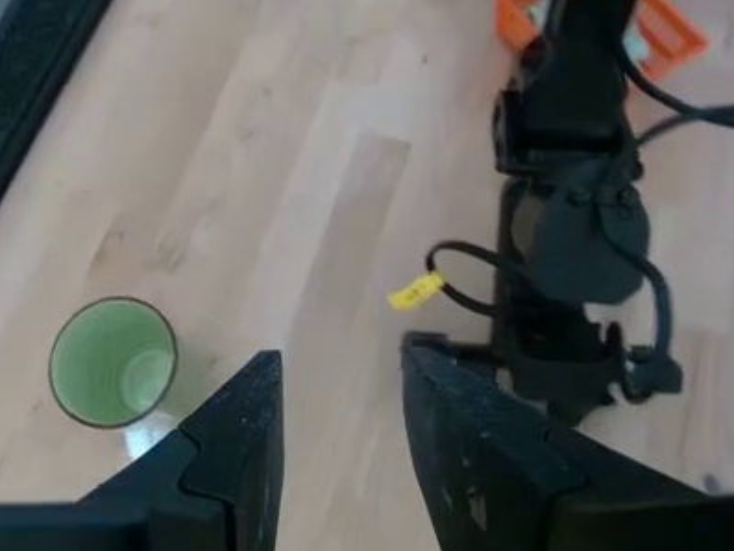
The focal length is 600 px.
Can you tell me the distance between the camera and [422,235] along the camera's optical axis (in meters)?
0.530

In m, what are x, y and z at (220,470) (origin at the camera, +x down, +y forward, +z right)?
(0.021, 0.063, -0.016)

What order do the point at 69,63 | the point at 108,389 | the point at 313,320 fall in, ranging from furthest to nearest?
the point at 69,63, the point at 313,320, the point at 108,389

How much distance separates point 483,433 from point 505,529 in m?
0.011

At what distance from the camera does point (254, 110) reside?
56.7 centimetres

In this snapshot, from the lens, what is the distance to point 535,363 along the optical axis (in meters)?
0.405

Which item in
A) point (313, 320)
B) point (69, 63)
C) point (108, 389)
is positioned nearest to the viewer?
point (108, 389)

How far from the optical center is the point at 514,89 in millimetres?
407

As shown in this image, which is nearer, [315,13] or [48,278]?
[48,278]

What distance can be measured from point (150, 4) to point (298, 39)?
16.8cm

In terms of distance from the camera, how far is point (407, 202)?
21.27 inches

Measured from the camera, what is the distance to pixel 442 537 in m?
0.092

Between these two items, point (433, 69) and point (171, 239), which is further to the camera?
point (433, 69)

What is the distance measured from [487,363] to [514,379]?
41 millimetres

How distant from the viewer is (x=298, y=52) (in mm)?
591

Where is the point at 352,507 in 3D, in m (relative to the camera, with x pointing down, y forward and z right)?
(0.174, 0.453, -0.012)

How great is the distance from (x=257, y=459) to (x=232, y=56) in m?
0.583

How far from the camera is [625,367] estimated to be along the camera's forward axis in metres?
0.422

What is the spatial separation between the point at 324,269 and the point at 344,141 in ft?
0.419

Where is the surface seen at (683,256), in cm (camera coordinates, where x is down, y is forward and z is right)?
(-1.7, 53.4, 25.9)

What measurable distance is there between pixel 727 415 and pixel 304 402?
0.320 metres

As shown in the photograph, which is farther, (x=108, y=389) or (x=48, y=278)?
(x=48, y=278)

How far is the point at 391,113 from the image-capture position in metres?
0.571
